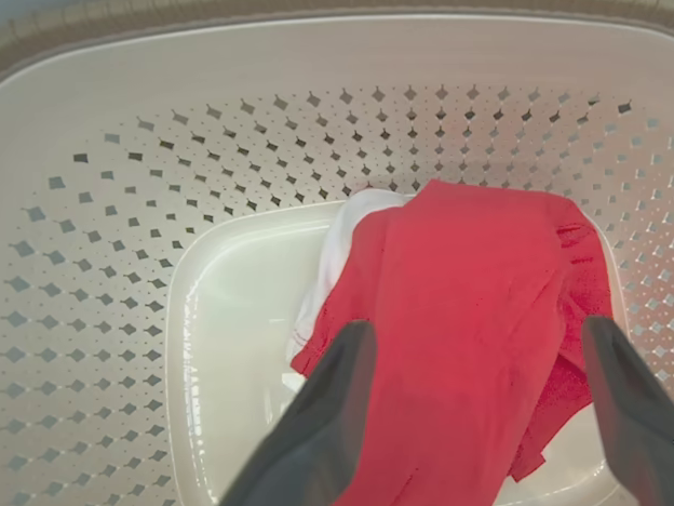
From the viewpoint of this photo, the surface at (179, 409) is 0.24 meters away.
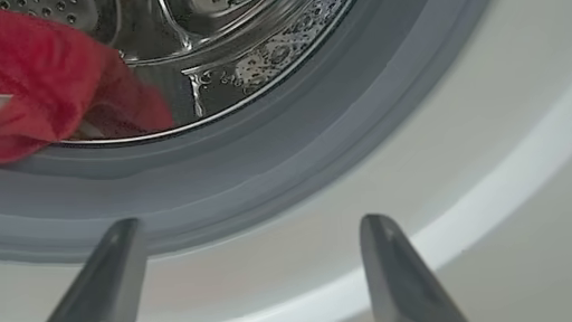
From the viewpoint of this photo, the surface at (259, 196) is 0.24 meters away.
